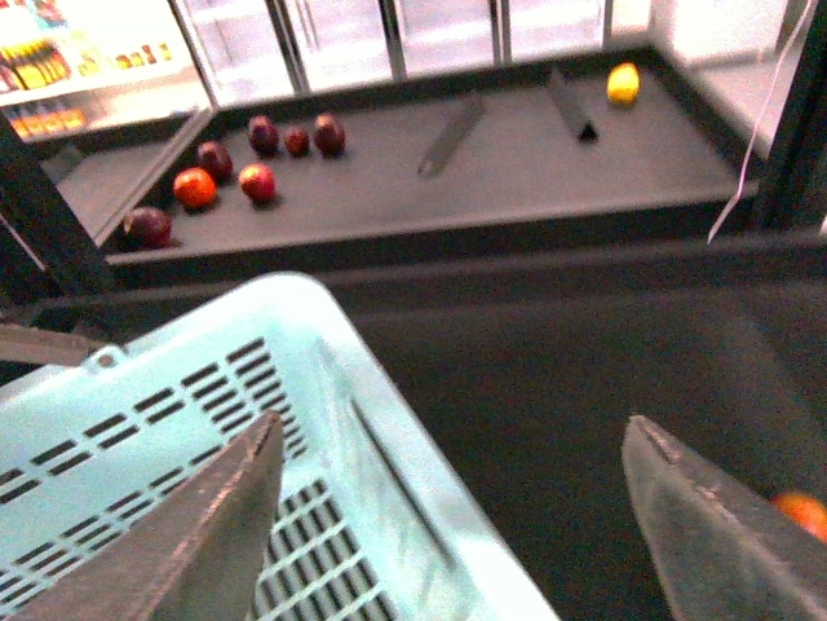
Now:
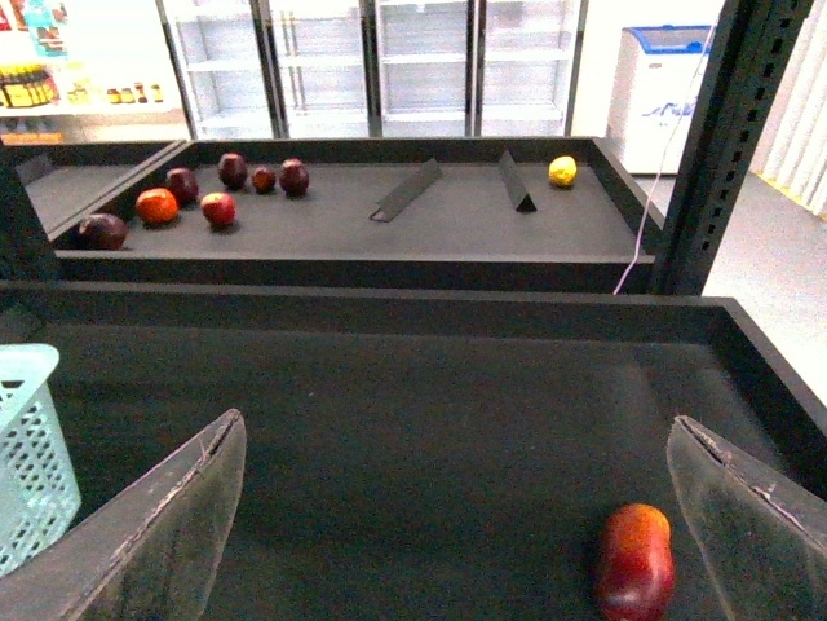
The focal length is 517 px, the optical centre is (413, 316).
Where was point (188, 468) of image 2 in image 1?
on the gripper
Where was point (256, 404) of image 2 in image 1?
hidden
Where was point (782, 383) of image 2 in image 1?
out of view
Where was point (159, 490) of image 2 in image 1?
on the gripper
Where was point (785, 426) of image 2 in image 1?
out of view
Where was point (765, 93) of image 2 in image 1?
out of view
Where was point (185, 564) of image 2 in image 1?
on the gripper
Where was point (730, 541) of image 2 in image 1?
on the gripper
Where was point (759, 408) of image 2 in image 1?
out of view
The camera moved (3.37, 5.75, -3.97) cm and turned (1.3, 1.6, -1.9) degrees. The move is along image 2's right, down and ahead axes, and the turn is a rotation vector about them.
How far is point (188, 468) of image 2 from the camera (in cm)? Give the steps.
Match in image 1: it moves with the camera, so can't triangulate
Depth by eye ≈ 7.9 cm
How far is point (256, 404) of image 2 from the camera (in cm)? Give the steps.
Match in image 1: hidden, so can't triangulate
Depth by eye ≈ 69.2 cm
